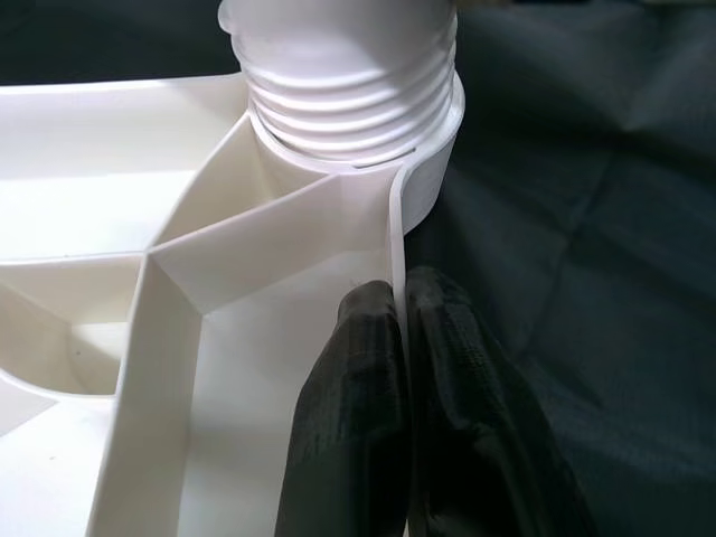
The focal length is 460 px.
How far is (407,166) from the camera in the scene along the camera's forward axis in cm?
12.7

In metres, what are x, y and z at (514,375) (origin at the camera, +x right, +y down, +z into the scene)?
(0.021, 0.015, 0.064)

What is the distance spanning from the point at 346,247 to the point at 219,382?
0.058 m

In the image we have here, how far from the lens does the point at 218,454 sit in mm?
127

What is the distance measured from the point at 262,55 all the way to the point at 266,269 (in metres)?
0.063

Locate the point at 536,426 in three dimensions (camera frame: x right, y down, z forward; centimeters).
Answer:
(2.2, 2.0, 5.8)

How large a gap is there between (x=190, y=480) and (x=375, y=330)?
8.7 centimetres

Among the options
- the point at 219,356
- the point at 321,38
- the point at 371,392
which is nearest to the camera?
the point at 371,392

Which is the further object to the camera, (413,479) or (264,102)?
(264,102)

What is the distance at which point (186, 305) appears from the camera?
0.463 ft

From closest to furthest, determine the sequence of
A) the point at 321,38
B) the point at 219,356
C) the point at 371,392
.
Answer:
the point at 371,392 → the point at 321,38 → the point at 219,356

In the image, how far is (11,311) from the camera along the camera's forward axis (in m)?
0.139

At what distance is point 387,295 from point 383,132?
0.058 metres

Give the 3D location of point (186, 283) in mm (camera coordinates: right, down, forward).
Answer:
(-53, 5, 138)

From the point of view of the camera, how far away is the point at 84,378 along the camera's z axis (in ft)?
0.483

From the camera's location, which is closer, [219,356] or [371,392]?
[371,392]

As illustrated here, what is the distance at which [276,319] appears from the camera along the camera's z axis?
0.147 meters

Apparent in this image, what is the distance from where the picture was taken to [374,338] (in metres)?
0.068

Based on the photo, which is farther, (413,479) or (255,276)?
(255,276)

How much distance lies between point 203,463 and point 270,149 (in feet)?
0.300

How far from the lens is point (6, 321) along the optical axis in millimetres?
136

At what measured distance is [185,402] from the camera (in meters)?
0.132

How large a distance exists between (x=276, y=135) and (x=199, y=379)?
0.252 feet
